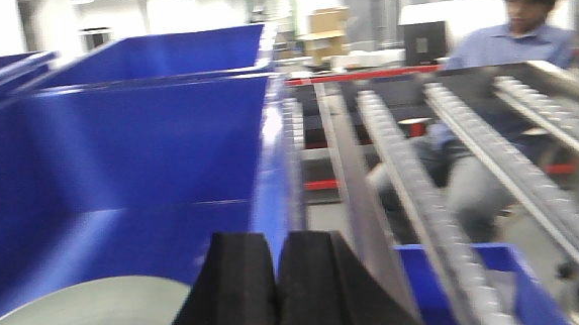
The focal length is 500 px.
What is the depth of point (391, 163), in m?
0.80
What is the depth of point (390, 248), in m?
0.53
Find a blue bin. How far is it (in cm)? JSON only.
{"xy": [236, 50], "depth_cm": 107.6}
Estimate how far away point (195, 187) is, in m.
0.66
